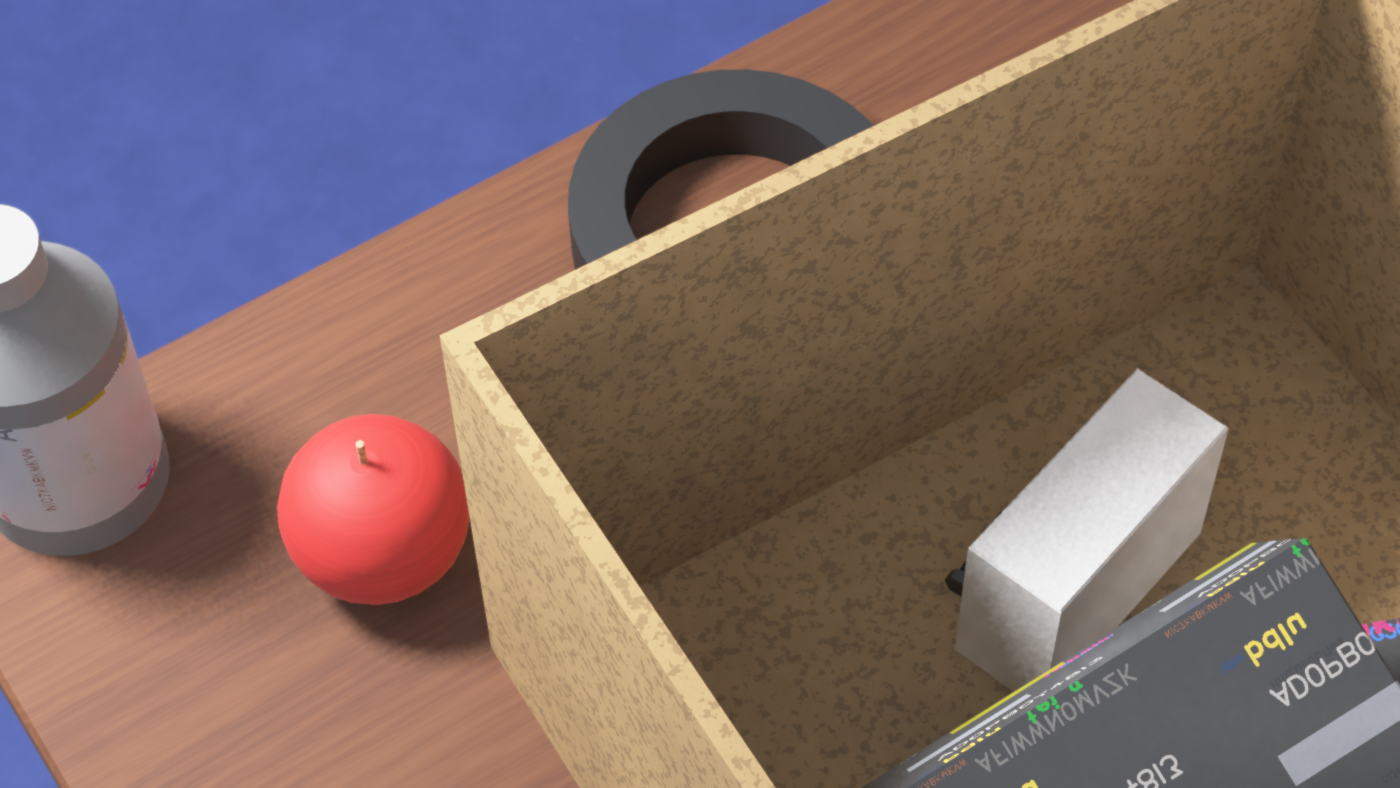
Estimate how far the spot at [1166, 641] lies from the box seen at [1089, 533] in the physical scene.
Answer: They're about 89 millimeters apart.
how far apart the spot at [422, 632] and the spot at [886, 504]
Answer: The distance is about 155 millimeters.
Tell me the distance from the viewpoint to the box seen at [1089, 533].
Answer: That's 787 millimeters.
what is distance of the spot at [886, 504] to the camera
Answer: 867 millimeters or so.
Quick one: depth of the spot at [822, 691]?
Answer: About 829 millimeters from the camera.
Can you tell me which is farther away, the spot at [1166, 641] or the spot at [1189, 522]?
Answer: The spot at [1189, 522] is the more distant one.
